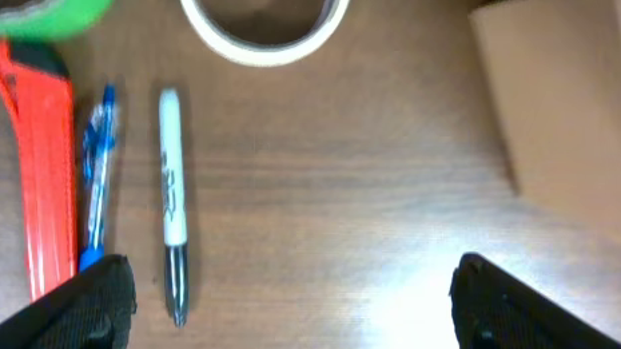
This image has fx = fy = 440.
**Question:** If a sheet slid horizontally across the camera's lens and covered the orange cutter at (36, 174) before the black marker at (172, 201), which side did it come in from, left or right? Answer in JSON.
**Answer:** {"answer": "left"}

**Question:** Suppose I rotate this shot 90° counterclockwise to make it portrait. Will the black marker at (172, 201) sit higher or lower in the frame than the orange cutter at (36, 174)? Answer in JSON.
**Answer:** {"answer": "higher"}

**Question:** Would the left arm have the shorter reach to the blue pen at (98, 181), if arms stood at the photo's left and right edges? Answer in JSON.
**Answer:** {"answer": "yes"}

